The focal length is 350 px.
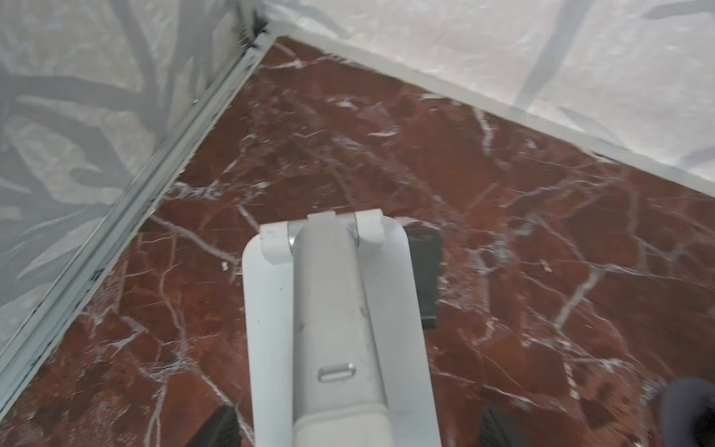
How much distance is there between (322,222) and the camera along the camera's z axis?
0.125 m

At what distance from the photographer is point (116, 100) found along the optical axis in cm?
37.9

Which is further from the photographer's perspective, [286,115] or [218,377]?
[286,115]

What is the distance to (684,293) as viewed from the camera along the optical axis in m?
0.349

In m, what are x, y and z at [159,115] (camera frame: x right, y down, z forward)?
(-0.245, -0.125, 0.438)

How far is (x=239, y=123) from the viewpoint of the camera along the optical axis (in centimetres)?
41.4

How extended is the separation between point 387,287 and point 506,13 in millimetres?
369

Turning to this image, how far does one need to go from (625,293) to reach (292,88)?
16.70 inches

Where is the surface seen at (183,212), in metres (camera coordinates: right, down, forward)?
(-0.182, -0.011, 0.368)

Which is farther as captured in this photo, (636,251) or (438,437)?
(636,251)

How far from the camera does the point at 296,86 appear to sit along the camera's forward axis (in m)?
0.441

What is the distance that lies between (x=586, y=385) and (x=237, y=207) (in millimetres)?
371

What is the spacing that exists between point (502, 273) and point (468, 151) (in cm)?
14.0

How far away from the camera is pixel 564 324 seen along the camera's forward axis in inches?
13.14

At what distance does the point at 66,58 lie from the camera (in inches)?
12.64

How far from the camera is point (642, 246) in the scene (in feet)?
1.208

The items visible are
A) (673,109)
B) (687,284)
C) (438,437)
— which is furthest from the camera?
(673,109)
